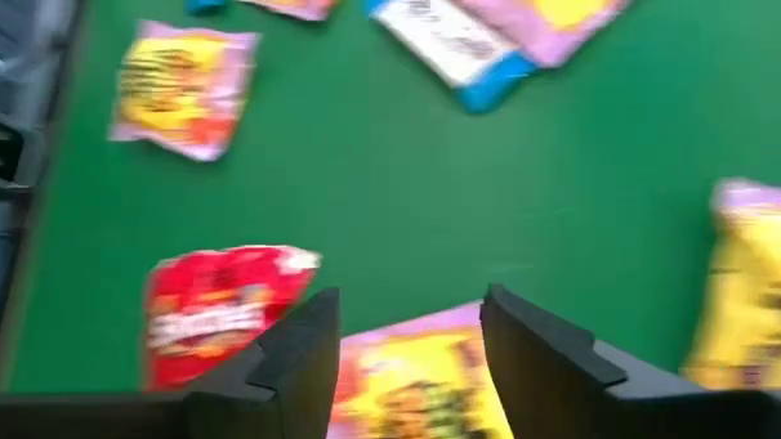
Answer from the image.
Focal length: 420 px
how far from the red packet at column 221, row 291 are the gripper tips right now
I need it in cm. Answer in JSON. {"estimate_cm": 10.7}
